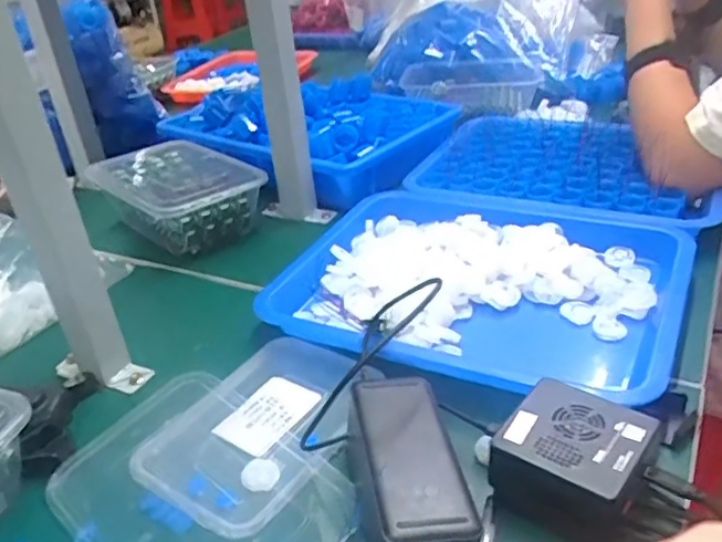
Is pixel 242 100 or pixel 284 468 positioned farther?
pixel 242 100

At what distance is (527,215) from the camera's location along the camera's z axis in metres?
0.67

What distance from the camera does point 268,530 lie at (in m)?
0.40

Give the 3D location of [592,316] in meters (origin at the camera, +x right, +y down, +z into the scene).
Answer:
(0.191, 0.038, 0.553)

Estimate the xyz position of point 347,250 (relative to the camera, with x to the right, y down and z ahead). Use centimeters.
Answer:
(-1.3, -2.1, 67.1)

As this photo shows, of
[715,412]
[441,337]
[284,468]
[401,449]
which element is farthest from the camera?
[715,412]

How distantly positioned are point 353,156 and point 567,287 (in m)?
0.30

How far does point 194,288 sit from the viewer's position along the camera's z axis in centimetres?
66.1

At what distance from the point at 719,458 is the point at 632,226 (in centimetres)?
49.7

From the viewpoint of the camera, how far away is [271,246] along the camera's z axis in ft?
2.50

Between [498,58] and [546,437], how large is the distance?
2.574ft

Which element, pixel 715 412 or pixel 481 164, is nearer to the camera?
pixel 481 164

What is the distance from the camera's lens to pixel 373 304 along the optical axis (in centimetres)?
59.0

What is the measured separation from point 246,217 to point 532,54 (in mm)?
552

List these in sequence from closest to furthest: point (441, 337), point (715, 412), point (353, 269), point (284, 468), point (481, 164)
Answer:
point (284, 468), point (441, 337), point (353, 269), point (481, 164), point (715, 412)

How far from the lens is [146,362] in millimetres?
569

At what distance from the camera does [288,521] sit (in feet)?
1.33

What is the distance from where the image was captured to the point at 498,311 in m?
0.57

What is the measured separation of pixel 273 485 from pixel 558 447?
181 millimetres

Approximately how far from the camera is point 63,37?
2.668ft

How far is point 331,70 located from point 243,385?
0.94 meters

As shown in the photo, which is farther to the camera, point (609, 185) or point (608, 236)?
point (609, 185)

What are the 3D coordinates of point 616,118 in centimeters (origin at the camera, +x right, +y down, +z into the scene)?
(33.7, -20.1, 88.3)
